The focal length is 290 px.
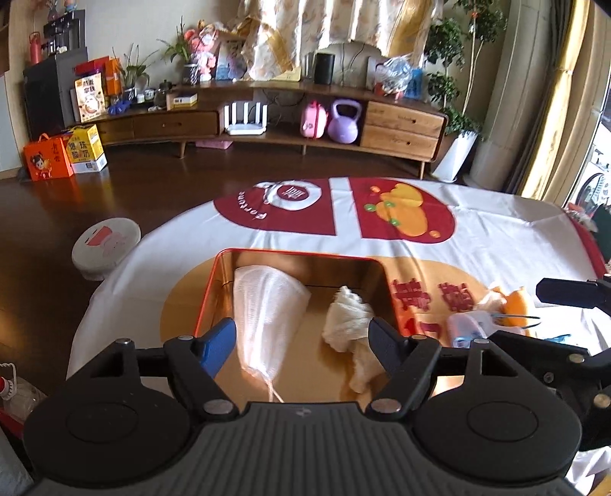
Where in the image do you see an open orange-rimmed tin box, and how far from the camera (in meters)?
(214, 289), 0.280 meters

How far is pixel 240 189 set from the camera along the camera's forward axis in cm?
144.5

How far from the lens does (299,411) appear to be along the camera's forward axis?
5.8 centimetres

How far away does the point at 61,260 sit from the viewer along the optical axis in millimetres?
973

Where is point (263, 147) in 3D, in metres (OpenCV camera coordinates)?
(-0.265, -0.728, 1.834)

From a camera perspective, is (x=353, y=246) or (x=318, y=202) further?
(x=318, y=202)

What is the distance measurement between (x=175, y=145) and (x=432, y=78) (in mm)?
1811

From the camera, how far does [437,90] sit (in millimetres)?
1480

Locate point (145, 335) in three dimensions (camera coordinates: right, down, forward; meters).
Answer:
(-0.175, 0.090, 0.276)

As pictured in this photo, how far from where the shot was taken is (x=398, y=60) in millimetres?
1348

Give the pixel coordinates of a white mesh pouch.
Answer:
(263,312)

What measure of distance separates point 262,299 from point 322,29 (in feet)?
5.46

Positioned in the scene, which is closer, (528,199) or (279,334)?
(279,334)

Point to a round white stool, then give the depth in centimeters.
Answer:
(104, 244), 79.1 centimeters

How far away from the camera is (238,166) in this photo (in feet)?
5.29

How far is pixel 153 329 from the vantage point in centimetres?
28.2

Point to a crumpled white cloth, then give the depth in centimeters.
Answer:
(347, 320), 26.3 centimeters

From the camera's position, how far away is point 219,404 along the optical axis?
60mm

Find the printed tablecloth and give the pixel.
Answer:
(381, 213)

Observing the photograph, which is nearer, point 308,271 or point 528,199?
point 308,271

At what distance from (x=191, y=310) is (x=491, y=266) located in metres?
0.47

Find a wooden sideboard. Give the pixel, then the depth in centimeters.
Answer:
(305, 118), 151.9 centimeters

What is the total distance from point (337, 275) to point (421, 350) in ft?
0.79
